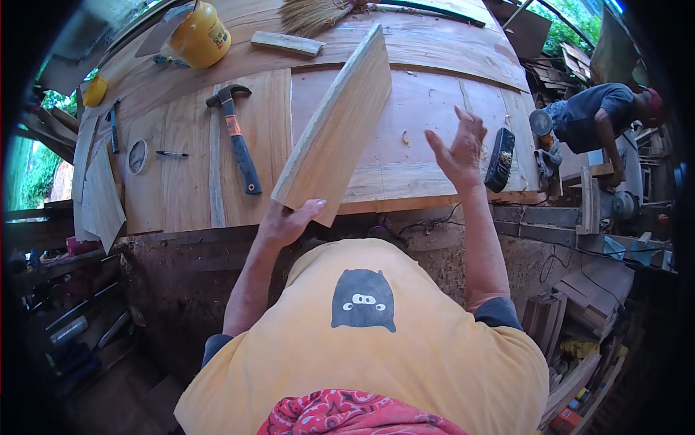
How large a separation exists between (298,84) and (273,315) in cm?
55.7

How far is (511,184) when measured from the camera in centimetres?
56.4

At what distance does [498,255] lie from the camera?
0.337 m

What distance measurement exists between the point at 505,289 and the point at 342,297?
314 mm

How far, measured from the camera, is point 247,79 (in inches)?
19.17

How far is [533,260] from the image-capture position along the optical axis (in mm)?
1439

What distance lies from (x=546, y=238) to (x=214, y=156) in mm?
1554

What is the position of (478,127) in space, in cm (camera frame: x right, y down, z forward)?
(23.7, -16.6, 33.3)

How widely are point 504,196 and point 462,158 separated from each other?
390 millimetres

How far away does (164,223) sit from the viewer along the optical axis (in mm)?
487

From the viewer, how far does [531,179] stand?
0.570m

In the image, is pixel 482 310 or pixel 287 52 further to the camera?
pixel 287 52

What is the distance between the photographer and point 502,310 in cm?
23.5

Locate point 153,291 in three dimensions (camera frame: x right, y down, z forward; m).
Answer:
(-1.573, 0.587, 1.195)

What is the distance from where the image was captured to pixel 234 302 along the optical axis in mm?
345

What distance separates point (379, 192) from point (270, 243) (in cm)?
30.5

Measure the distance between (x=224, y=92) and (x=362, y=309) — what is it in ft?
1.988

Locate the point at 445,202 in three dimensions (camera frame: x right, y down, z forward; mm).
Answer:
(268, -45, 576)

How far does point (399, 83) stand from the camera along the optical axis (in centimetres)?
53.5

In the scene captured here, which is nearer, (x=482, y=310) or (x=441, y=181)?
(x=482, y=310)
